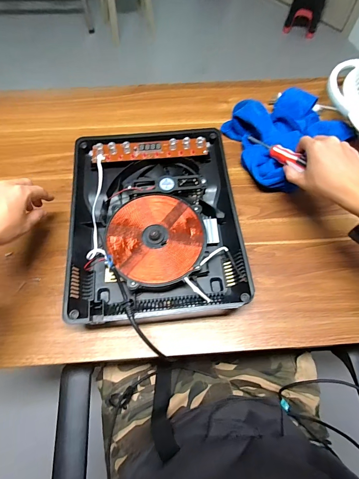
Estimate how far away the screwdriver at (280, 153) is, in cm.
53.5
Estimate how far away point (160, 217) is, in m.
0.466
